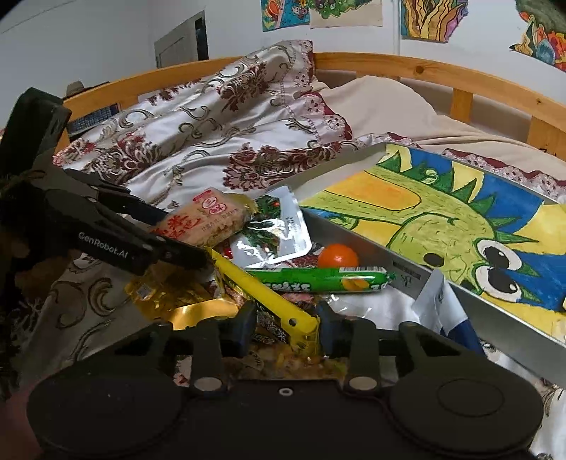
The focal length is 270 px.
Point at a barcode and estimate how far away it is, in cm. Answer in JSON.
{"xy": [345, 269], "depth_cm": 18.5}
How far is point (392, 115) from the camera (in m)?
0.464
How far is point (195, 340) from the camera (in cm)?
7.6
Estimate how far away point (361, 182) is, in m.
0.353
